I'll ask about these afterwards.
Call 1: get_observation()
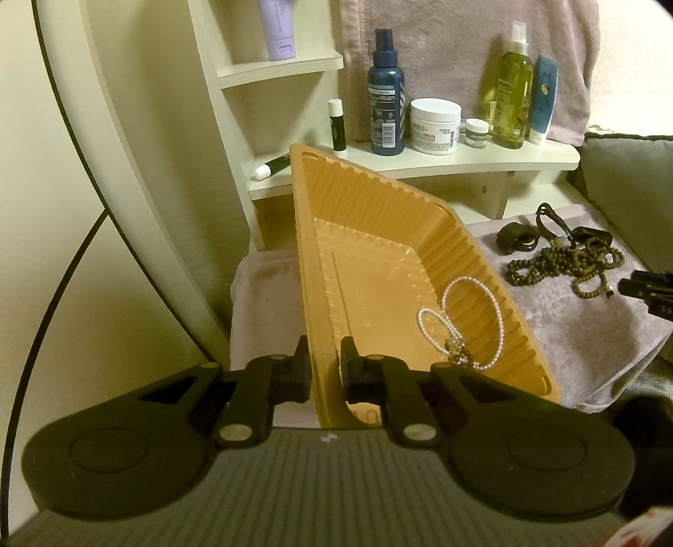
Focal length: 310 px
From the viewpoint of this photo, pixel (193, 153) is 39.4 cm away.
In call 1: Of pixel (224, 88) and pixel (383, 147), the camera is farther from pixel (383, 147).
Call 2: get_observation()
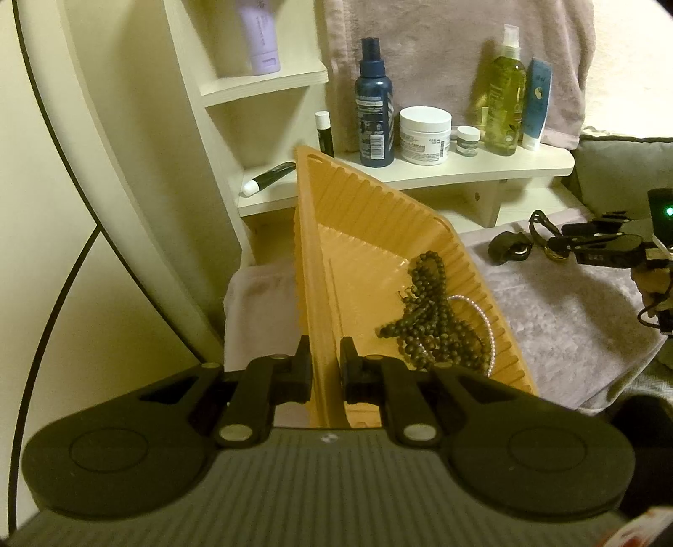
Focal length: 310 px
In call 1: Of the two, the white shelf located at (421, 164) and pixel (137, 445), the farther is the white shelf located at (421, 164).
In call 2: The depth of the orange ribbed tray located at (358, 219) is 33.3 cm.
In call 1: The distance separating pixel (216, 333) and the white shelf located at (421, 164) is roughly 50.6 cm.
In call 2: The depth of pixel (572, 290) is 31.7 cm.
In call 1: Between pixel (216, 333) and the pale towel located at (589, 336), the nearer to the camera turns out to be the pale towel located at (589, 336).
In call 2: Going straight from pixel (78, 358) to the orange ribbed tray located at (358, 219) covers 37.1 cm.
